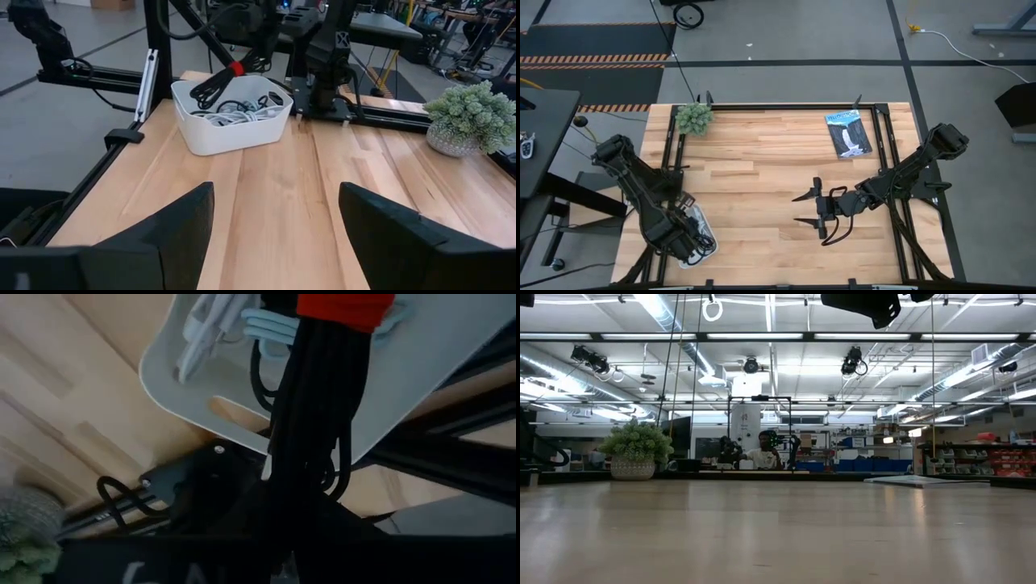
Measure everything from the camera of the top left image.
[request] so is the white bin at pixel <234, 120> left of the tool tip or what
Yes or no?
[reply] yes
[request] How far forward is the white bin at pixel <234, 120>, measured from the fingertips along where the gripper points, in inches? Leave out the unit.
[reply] 13.1
